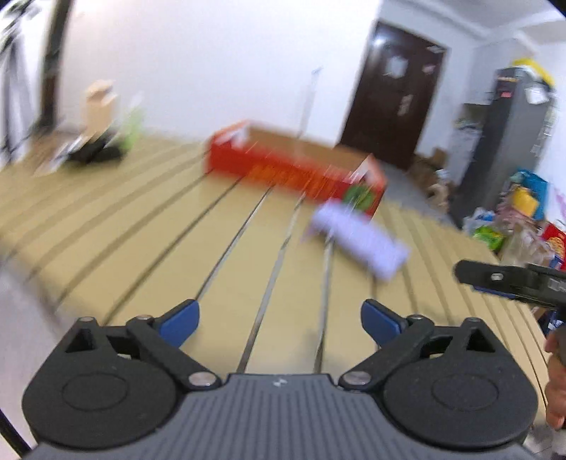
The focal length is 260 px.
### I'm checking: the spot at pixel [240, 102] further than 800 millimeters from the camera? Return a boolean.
True

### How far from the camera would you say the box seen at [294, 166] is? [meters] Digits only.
0.446

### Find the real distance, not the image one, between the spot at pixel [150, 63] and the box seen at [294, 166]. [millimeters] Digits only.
1911

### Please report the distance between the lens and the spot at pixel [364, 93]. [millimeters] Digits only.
3270

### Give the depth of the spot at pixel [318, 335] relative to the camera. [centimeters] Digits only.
23.3

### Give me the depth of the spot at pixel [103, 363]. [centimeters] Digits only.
5.6

